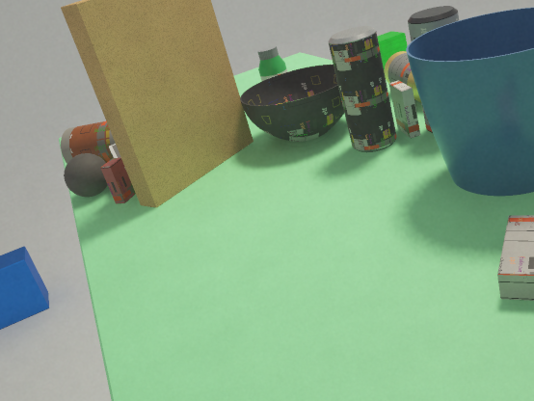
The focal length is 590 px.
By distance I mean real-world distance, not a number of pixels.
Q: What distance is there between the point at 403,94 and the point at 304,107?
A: 12 cm
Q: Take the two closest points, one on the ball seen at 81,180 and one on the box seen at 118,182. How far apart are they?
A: 3 cm
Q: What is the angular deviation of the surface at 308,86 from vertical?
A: 22°
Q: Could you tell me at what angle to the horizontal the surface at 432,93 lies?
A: 83°
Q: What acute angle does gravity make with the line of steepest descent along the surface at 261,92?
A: 8°
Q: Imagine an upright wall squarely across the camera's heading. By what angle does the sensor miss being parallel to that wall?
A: 25°
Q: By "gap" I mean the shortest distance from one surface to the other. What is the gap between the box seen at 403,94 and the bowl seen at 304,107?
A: 5 cm
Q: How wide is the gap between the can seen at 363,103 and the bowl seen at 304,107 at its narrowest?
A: 2 cm
